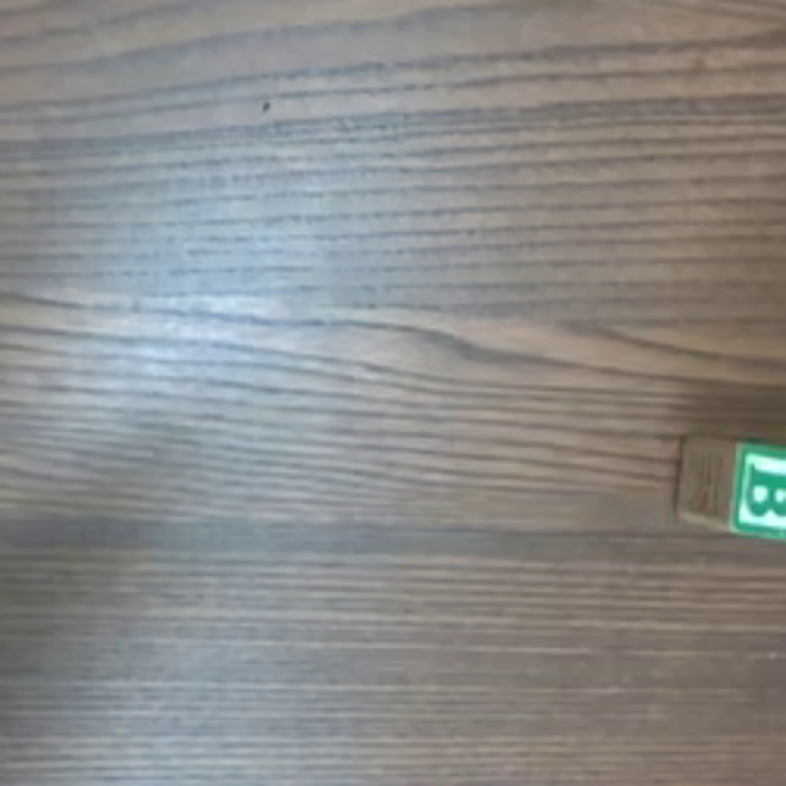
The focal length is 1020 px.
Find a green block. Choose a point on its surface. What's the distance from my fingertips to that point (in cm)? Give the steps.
Where the fingertips would meet: pixel (247, 651), depth ≈ 9.5 cm
Green block: pixel (771, 471), depth ≈ 34.0 cm
Ahead = object depth - fingertip depth = 34.0 - 9.5 = 24.5 cm
Right of the fingertips ≈ 17.4 cm
Down from the fingertips ≈ 2.7 cm
Total distance = √(ahead² + right² + down²) = √(24.5² + 17.4² + 2.7²) = 30.2 cm
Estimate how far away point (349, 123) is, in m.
0.350
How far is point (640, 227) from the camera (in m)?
0.371
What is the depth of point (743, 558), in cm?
37.1
